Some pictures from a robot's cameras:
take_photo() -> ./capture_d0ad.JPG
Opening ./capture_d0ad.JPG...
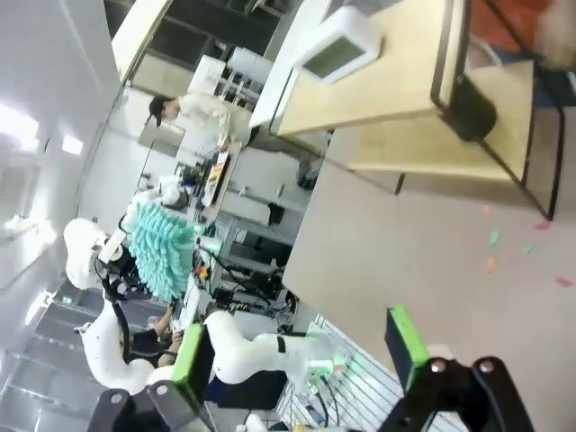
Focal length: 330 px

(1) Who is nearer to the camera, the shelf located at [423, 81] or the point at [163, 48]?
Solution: shelf located at [423, 81]
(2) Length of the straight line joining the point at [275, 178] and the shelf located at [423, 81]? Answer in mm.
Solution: 3392
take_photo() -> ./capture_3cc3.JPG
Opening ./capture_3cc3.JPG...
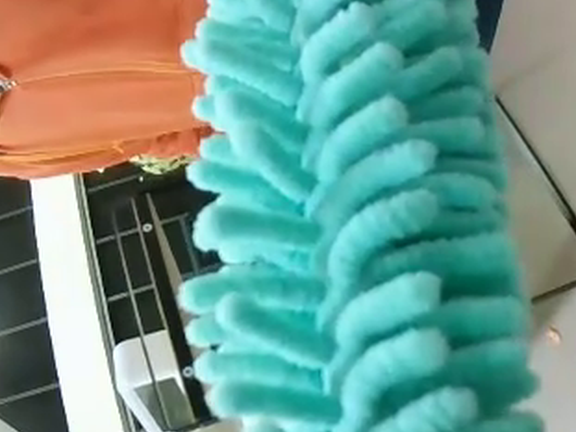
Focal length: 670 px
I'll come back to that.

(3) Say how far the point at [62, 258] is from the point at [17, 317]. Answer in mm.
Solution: 728
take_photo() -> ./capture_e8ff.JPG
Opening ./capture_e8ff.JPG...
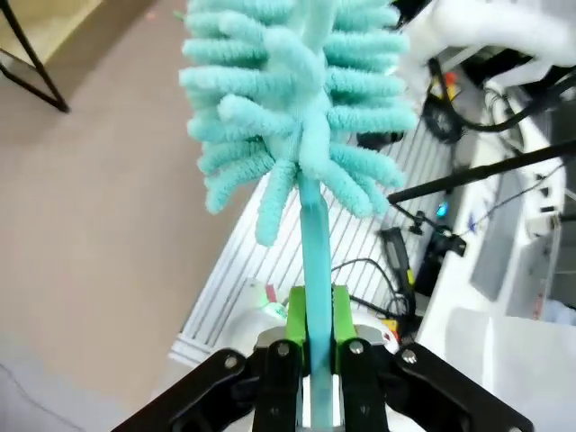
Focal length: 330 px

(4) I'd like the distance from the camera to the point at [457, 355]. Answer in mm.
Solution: 572
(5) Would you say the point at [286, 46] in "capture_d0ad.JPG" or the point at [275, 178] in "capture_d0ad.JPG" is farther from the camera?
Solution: point at [275, 178] in "capture_d0ad.JPG"
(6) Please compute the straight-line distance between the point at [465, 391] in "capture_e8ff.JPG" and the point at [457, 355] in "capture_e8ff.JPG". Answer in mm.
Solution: 613
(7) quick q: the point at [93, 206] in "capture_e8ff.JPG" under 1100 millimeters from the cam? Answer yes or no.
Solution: yes
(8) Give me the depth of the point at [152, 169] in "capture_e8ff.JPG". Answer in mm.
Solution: 520
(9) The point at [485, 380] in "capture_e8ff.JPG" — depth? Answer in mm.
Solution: 492
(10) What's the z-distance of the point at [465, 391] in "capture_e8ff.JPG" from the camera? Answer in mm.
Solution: 81
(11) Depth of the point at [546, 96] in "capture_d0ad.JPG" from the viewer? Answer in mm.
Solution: 416
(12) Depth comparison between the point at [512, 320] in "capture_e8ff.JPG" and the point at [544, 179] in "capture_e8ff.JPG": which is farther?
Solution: point at [544, 179] in "capture_e8ff.JPG"
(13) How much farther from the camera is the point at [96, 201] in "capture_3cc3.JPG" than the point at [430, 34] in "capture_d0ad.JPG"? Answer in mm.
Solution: 6305
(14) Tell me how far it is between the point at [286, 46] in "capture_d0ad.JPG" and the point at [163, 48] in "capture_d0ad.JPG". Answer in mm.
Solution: 4011
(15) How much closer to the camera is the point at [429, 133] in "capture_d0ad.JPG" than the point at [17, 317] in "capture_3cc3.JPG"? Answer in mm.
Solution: 5571
